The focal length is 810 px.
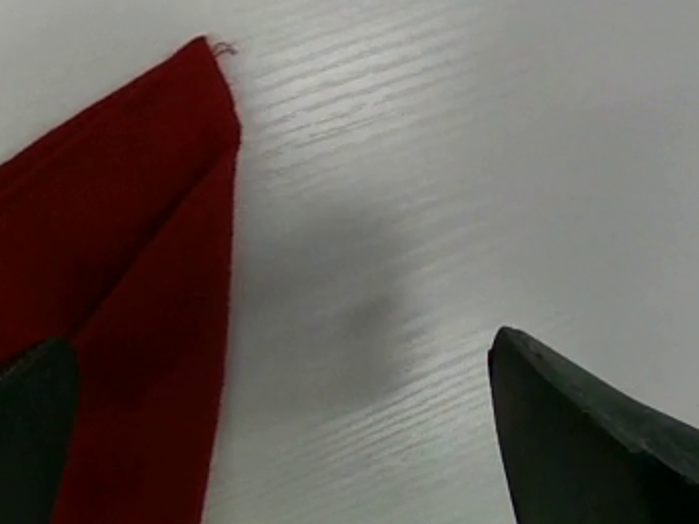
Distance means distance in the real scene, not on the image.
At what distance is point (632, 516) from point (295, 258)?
104mm

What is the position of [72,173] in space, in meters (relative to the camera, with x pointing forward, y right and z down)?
(0.158, -0.056, -0.018)

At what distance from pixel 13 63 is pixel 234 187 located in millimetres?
52

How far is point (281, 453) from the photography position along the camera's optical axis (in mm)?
185

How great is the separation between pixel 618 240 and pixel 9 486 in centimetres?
14.4

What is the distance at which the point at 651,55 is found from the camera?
18.8cm

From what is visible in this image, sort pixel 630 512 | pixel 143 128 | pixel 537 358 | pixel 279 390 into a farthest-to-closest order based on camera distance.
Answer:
pixel 279 390
pixel 143 128
pixel 537 358
pixel 630 512

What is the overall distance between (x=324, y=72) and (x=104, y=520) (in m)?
0.106

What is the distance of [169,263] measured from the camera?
0.164m

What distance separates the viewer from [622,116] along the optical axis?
0.189 metres

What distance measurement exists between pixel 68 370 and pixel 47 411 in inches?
0.52

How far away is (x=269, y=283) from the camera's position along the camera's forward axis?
17.8cm

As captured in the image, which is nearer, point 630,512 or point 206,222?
point 630,512

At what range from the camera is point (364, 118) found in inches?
6.94

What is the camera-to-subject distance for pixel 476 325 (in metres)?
0.190

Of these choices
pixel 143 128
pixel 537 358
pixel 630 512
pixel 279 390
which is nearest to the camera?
pixel 630 512

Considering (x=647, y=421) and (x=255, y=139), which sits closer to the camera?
(x=647, y=421)

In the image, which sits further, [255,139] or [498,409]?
[255,139]

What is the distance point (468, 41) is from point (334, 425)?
0.092m

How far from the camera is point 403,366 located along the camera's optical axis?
0.615 feet

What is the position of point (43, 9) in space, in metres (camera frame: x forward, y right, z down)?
(0.159, -0.062, -0.051)

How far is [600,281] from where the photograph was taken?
195mm

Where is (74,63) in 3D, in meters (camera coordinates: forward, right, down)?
(0.162, -0.057, -0.041)
